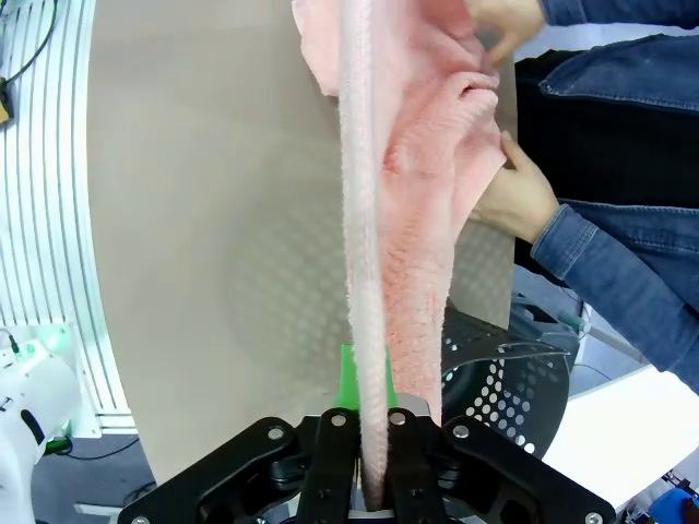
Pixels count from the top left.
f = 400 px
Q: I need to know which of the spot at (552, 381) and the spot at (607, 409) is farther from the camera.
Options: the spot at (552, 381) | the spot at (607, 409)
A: the spot at (607, 409)
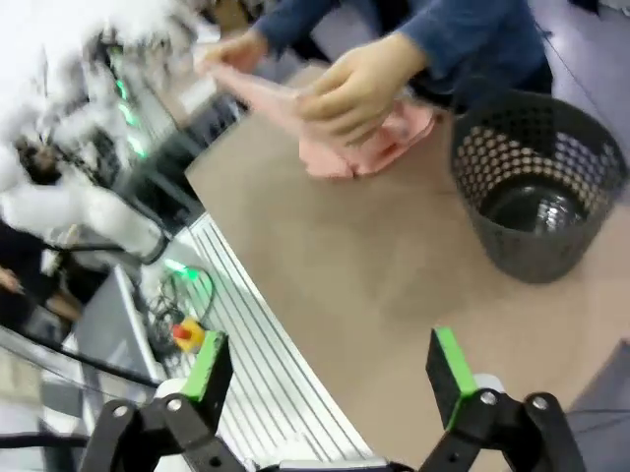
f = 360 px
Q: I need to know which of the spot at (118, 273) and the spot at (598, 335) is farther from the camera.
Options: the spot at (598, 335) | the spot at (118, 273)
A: the spot at (118, 273)
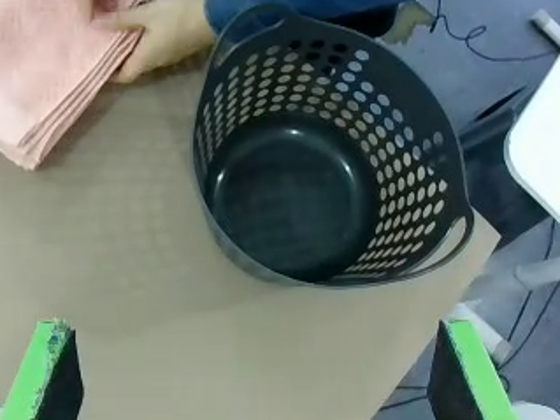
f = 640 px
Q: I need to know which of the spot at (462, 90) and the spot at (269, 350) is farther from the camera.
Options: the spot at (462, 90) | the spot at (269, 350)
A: the spot at (462, 90)
